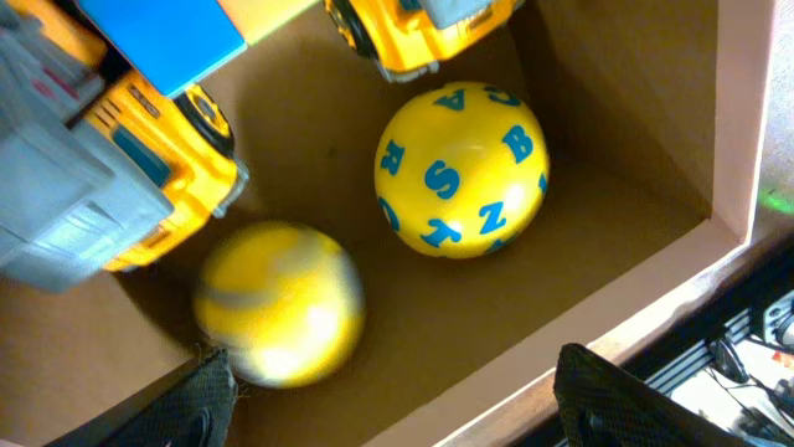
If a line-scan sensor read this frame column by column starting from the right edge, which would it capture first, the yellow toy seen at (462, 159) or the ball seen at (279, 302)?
the yellow toy

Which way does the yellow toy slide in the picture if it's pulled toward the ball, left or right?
left

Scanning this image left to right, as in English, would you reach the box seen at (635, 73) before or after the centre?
after

